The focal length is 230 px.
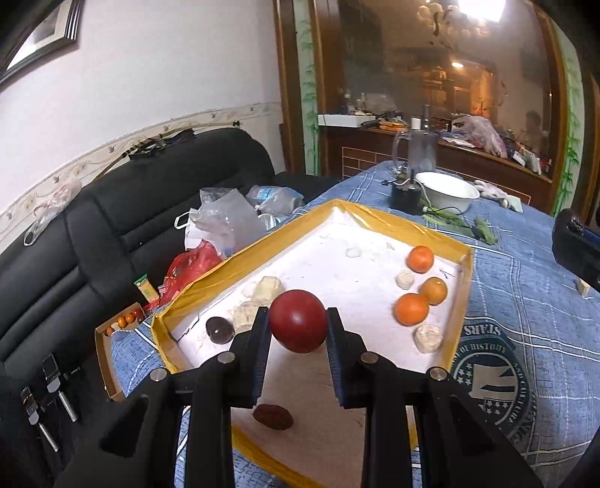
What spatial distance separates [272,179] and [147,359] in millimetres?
1147

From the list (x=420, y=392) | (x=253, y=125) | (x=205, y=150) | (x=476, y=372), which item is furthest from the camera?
(x=253, y=125)

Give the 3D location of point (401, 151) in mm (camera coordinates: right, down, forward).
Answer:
(452, -449, 870)

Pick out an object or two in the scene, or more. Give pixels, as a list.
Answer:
- blue tablecloth (532, 285)

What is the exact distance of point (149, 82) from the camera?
68.2 cm

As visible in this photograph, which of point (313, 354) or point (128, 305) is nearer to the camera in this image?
point (313, 354)

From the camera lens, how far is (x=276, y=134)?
56.60 inches

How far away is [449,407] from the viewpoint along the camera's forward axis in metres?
0.05

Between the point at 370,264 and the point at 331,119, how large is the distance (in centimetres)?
95.2

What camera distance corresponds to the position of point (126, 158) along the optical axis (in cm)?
71.9

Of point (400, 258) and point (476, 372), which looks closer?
point (476, 372)

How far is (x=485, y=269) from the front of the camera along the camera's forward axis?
26.1 cm

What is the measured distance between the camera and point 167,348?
0.529 feet

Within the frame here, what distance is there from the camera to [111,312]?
0.59m

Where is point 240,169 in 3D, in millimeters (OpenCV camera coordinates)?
(-276, -411, 1042)

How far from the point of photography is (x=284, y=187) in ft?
3.33

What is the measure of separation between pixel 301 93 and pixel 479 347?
4.771ft

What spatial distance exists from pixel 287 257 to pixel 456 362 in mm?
237
